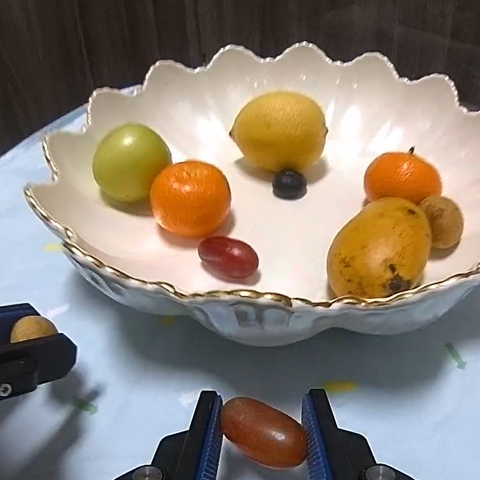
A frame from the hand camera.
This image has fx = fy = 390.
Input: To list the lemon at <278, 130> after the green apple when naming things across the image from one edge to the other, which edge, right or left, do you begin at?
(1) left (2) right
Output: 1
Input: Camera's view: is leftward or rightward the way to push the green apple so it ends up touching the red oblong fruit at <232, 259>?
(1) rightward (2) leftward
Output: 1
Input: After mirroring the image top-to-bottom, which would appear higher, the lemon or the red oblong fruit at <232, 259>?
(1) the lemon (2) the red oblong fruit
Output: 2
Input: Were the photo printed and hung upside down on a wall, which of the red oblong fruit at <232, 259> or the lemon would be seen nearer the floor?
(1) the lemon (2) the red oblong fruit
Output: 1
